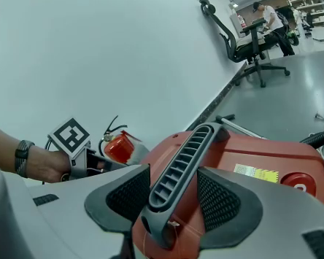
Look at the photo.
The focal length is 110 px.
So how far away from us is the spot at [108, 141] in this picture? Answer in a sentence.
The spot at [108, 141] is at a depth of 490 mm.
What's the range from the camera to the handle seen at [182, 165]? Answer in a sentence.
By my estimate, the handle seen at [182, 165] is 110 mm from the camera.
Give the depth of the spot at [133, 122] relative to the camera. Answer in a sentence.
Looking through the camera, the spot at [133, 122] is about 648 mm away.
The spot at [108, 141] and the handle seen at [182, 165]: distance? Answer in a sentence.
The direct distance between the spot at [108, 141] and the handle seen at [182, 165] works out to 463 mm.
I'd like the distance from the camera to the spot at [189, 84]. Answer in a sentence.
The range from the camera to the spot at [189, 84] is 829 mm.
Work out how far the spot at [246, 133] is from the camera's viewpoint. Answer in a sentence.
The spot at [246, 133] appears at a camera distance of 536 mm.
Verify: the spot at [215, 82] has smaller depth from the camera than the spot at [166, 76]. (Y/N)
N
